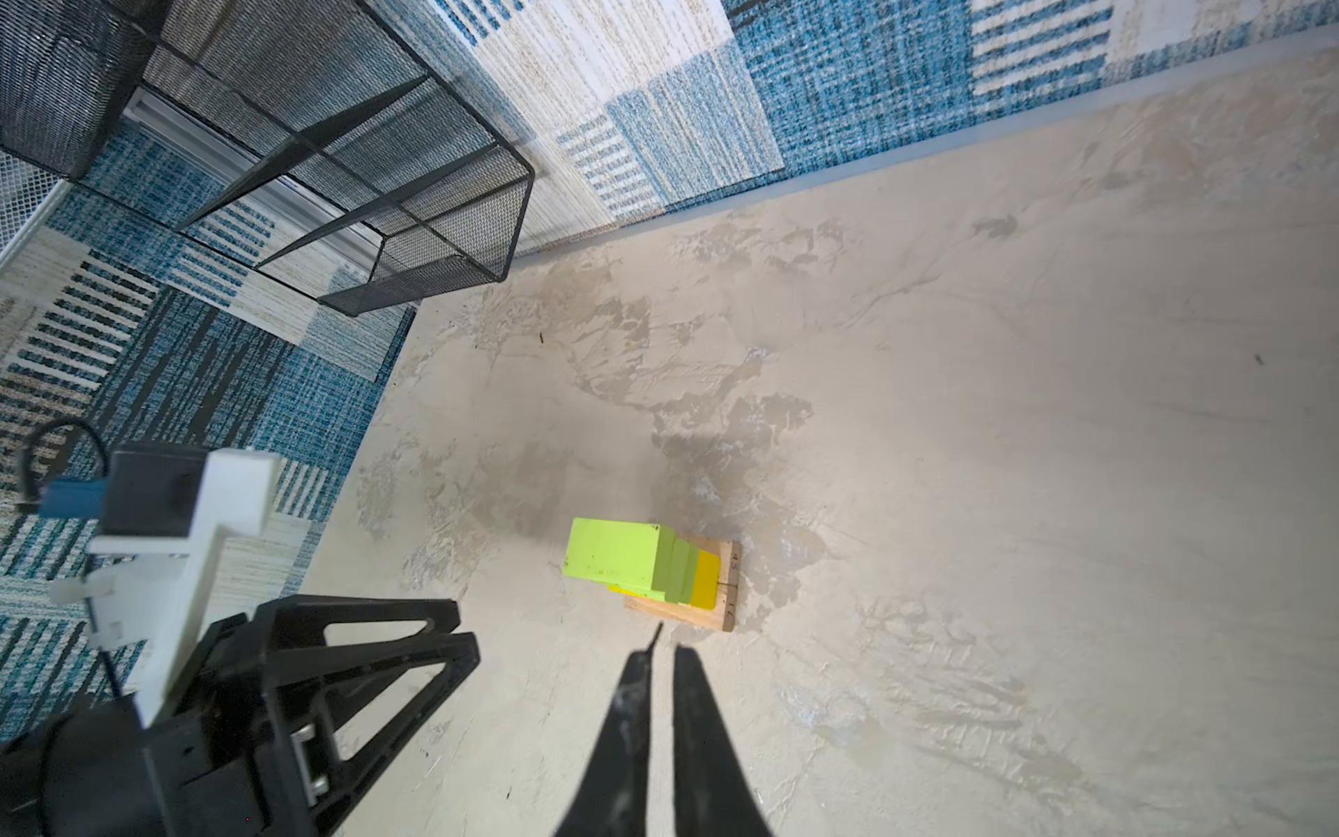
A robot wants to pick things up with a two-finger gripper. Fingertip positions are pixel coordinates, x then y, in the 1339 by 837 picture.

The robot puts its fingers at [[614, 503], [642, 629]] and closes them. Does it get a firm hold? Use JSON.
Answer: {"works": true}

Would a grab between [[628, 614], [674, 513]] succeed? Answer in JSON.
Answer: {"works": true}

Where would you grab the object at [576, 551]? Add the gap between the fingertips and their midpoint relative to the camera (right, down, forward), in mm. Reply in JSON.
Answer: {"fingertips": [[638, 621], [655, 508]], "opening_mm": 58, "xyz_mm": [-8, 80, 267]}

